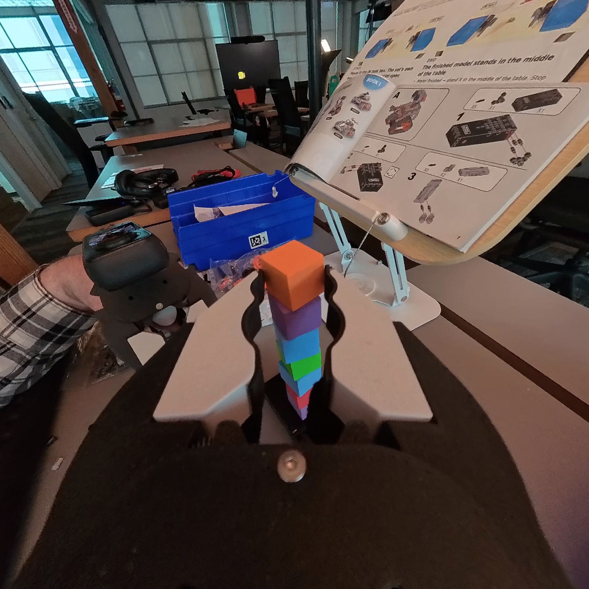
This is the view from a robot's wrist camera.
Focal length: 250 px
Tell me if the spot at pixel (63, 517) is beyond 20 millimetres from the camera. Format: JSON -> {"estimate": true}
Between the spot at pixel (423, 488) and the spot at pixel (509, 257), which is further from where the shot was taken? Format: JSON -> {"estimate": "spot at pixel (509, 257)"}
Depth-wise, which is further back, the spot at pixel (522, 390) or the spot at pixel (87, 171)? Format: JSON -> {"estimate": "spot at pixel (87, 171)"}
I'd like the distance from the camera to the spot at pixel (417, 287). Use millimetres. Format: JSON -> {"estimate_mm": 405}
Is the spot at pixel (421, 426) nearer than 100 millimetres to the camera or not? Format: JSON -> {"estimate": true}
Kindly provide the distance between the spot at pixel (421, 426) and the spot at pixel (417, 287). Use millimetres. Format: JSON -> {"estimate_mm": 387}
